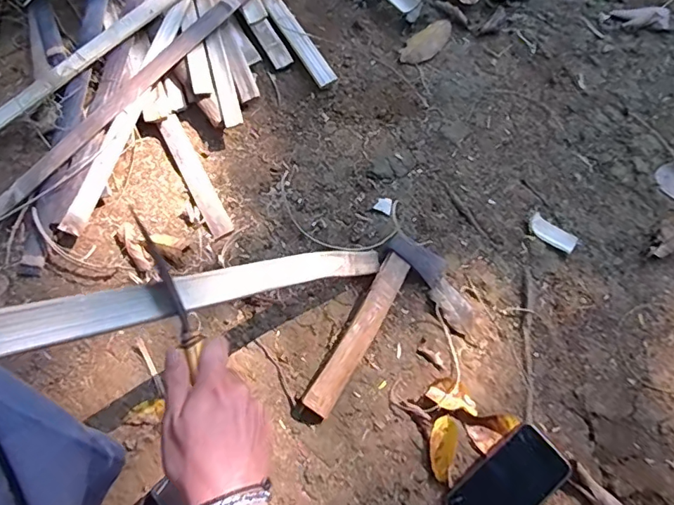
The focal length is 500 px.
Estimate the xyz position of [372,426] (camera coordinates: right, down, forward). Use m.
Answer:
(0.041, 0.218, 0.665)

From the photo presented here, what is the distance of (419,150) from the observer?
0.798 metres

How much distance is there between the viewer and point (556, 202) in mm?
801

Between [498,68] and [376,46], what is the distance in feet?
0.704

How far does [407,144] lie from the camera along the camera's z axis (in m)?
0.799

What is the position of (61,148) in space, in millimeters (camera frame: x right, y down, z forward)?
(-411, -155, 693)

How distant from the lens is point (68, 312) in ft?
1.158

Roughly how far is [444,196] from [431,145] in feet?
0.297

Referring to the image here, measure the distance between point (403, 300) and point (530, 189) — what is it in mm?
277

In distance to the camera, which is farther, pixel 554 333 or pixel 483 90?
pixel 483 90

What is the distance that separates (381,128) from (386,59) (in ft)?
0.459

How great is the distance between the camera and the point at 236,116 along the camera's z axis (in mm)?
755

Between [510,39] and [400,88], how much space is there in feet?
0.775

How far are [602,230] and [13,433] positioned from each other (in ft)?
2.624

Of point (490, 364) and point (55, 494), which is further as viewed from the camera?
point (490, 364)

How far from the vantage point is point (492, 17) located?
0.896m

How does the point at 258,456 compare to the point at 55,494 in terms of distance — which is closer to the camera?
the point at 258,456

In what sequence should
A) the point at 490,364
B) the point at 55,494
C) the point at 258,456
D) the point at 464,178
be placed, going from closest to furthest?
the point at 258,456 < the point at 55,494 < the point at 490,364 < the point at 464,178

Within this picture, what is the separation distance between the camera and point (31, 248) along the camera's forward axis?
26.43 inches

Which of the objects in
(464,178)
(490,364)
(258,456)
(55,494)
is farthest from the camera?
(464,178)

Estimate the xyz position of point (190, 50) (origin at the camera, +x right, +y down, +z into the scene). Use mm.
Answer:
(-240, -330, 766)

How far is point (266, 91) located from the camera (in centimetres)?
79.9

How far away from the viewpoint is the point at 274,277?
55.6cm
